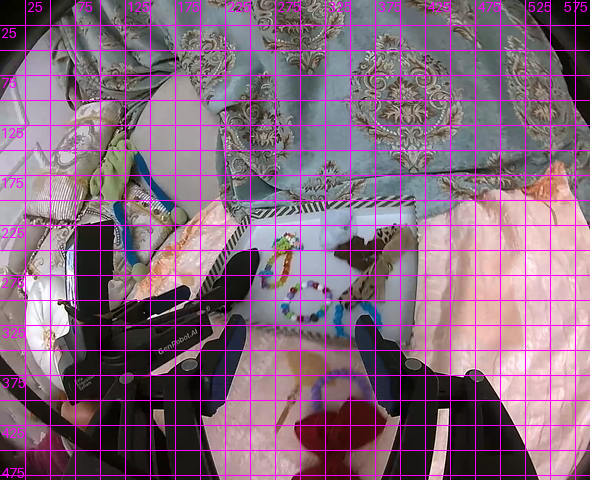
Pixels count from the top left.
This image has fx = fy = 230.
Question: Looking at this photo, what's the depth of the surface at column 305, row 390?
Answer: ~221 mm

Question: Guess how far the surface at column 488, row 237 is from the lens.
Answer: ~229 mm

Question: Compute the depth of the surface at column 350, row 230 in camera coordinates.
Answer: ~321 mm

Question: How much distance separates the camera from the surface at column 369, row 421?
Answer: ~154 mm

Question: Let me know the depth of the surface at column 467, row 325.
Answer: ~175 mm

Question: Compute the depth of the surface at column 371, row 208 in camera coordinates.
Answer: ~346 mm

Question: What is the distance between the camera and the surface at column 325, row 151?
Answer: ~411 mm

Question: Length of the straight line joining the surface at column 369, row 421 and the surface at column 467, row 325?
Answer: ~133 mm

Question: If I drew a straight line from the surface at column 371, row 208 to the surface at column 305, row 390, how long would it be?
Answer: ~282 mm

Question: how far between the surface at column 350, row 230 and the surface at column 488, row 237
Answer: ~208 mm

